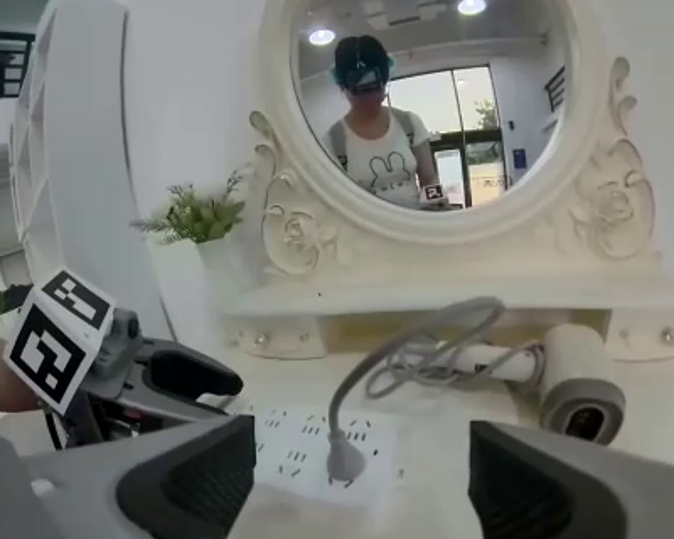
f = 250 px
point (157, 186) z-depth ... 60.9 cm
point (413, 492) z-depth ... 14.2 cm
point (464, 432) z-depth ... 18.8 cm
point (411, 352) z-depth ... 27.7 cm
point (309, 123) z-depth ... 40.8 cm
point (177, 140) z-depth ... 53.7 cm
